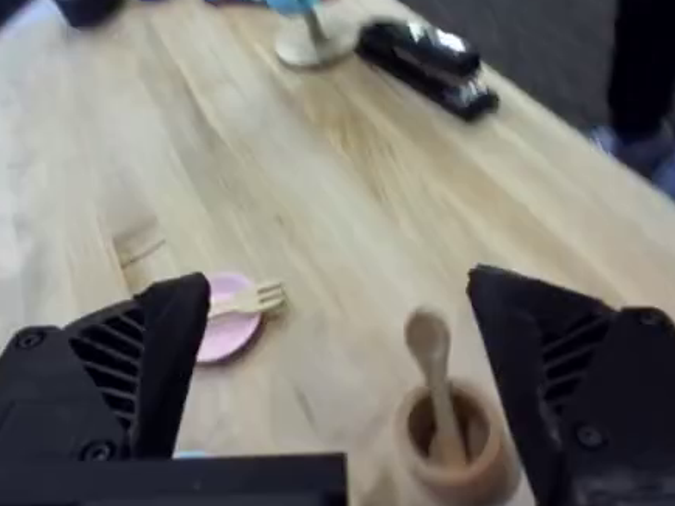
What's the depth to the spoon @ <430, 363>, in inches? 12.4
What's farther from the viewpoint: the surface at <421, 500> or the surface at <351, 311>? surface at <351, 311>
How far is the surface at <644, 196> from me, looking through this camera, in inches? 17.2
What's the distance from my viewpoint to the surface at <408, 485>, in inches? 14.0
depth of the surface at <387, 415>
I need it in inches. 15.1
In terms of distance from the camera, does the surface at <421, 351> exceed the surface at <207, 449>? No.
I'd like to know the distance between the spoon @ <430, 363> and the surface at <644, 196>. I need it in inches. 9.7
